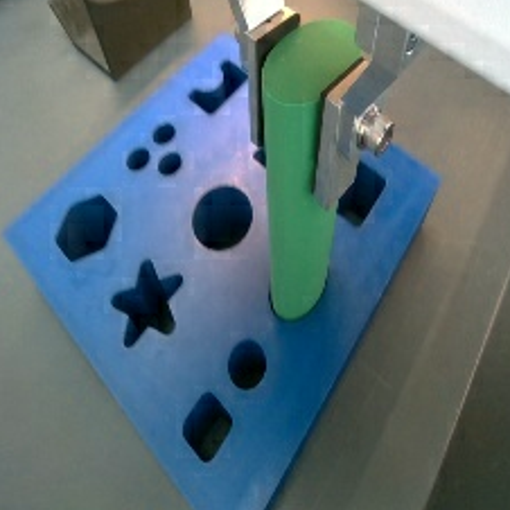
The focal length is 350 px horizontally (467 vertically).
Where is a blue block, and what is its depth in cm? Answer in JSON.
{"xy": [186, 335], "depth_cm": 21.6}
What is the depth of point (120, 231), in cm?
24.9
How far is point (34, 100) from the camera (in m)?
0.383
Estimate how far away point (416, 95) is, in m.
0.377
